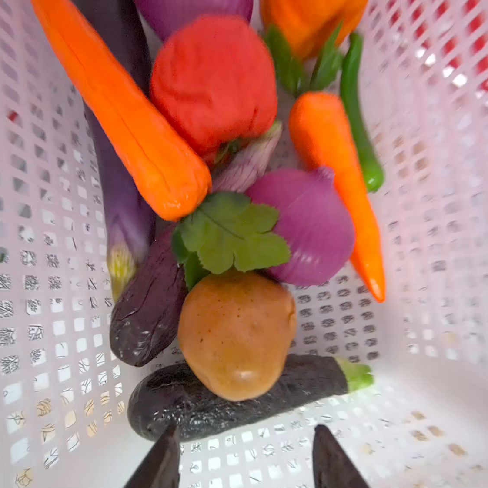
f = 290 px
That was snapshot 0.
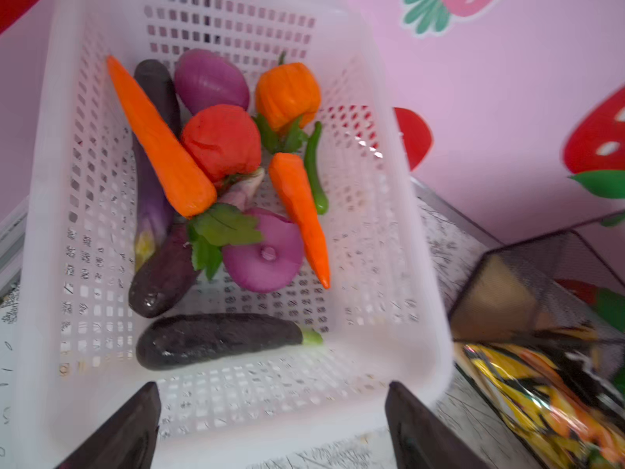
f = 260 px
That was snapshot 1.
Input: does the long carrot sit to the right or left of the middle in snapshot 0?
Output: Right
